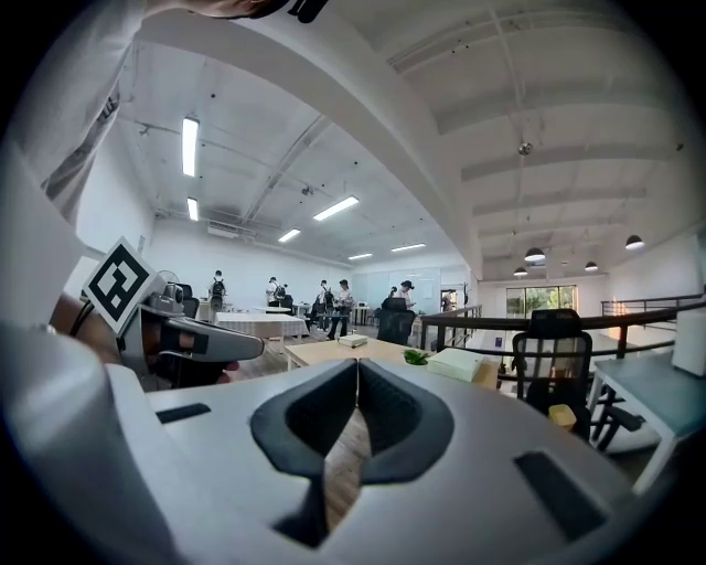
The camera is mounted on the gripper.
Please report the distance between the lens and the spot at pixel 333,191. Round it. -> 3.80m
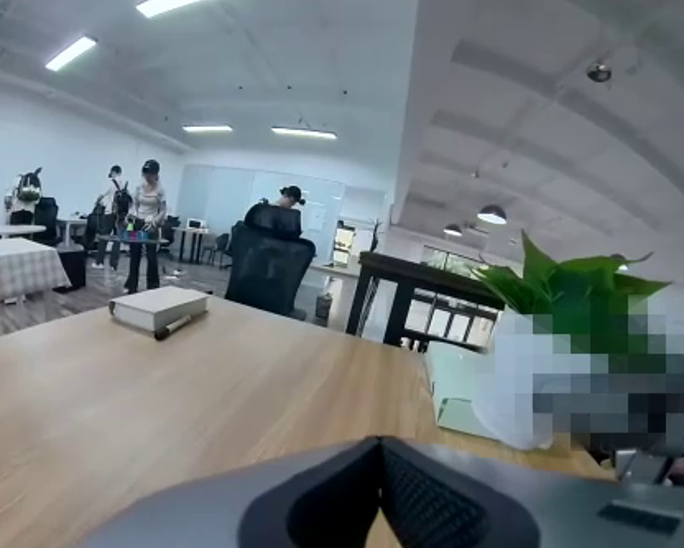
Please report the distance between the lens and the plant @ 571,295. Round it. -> 0.12m
